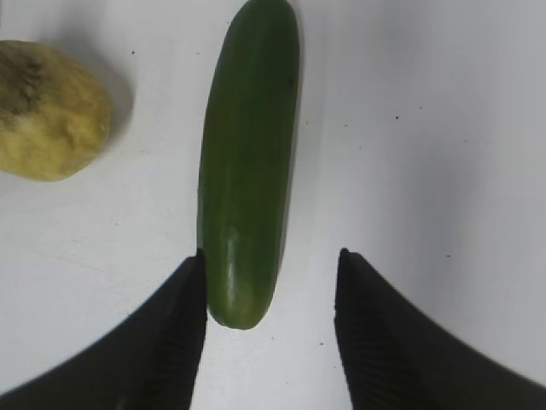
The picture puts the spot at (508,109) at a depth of 23.5 cm.
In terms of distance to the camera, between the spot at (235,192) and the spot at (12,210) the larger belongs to the spot at (12,210).
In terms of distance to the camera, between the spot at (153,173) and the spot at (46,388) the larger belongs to the spot at (153,173).
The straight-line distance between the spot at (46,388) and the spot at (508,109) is 24.9 cm.
